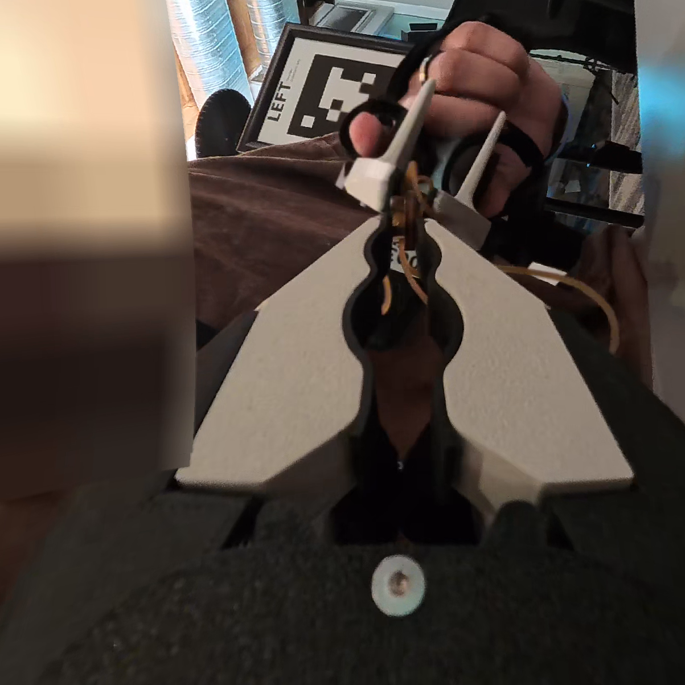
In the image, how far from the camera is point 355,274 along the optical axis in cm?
10.5

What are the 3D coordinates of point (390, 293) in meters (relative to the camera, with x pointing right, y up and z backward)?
(0.031, 0.034, -0.286)

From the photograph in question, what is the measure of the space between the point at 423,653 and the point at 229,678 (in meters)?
0.018

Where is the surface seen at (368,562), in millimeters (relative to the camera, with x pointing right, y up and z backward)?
(4, -24, -56)

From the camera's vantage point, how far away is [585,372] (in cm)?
7.7

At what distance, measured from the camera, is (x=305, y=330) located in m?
0.092

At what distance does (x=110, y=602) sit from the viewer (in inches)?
2.43

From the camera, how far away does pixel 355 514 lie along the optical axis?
0.936 feet

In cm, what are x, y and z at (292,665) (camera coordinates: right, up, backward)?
(-0.4, -3.0, -5.1)

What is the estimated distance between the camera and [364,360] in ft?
0.290

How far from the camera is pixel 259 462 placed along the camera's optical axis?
0.072 m

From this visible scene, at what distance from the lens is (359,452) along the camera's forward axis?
77 millimetres

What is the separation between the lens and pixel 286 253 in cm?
38.2
